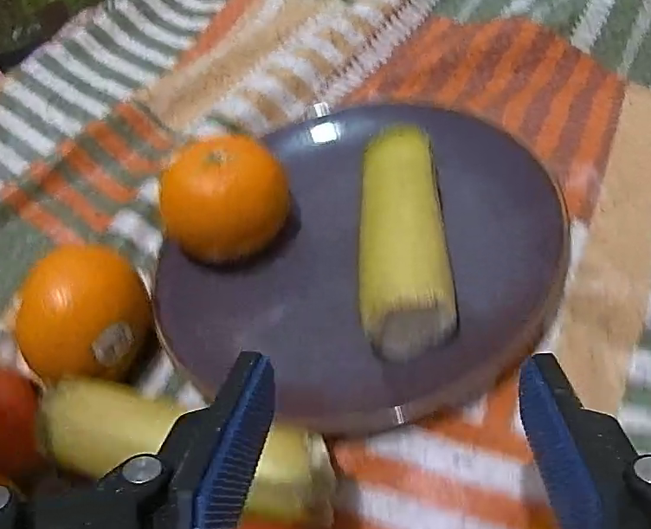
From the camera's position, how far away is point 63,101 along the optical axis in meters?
0.387

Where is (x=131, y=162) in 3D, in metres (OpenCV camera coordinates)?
(-0.134, -0.068, 0.346)

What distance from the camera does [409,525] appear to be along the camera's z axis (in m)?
0.165

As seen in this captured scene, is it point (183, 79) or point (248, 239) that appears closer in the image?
point (248, 239)

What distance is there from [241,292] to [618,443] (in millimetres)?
193

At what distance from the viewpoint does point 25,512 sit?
6.9cm

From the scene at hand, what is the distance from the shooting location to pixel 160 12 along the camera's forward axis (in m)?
0.440

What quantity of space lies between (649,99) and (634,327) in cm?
16.9

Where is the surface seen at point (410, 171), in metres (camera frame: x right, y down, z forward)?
(0.037, -0.041, 0.231)

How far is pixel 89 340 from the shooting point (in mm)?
197

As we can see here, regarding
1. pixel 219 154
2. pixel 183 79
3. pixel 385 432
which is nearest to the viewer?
pixel 385 432

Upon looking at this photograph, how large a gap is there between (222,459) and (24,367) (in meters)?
0.214

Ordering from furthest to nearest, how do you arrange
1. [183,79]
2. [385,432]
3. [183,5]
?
[183,5]
[183,79]
[385,432]

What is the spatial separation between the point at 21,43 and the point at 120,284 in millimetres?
1537

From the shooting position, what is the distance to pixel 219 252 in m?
0.246

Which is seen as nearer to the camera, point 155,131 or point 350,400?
point 350,400

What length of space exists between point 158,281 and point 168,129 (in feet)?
0.499

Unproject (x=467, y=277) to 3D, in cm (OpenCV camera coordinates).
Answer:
(6.0, 0.6, 22.1)

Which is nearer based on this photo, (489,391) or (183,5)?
(489,391)

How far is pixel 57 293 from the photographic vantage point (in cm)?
19.8

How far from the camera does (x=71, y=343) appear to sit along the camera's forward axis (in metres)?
0.195

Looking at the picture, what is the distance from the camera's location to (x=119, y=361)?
0.209 metres

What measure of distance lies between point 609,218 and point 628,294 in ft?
0.166
